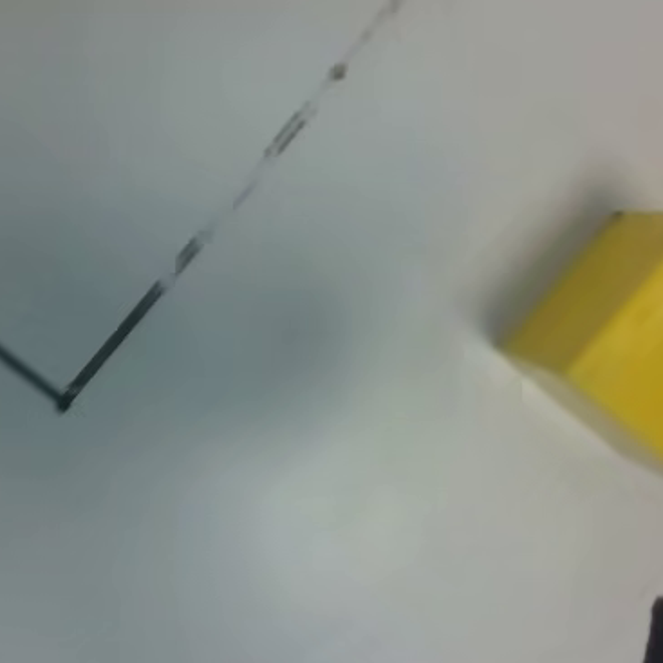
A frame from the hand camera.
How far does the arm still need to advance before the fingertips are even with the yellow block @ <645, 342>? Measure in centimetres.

about 11.2 cm

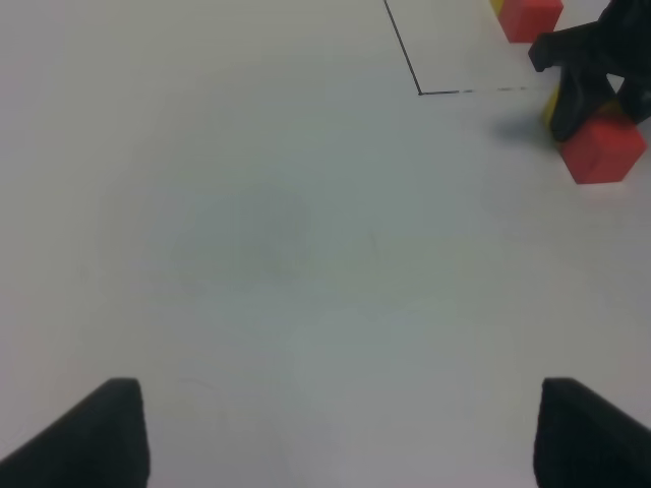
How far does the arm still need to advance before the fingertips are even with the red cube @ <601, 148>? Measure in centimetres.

about 34.8 cm

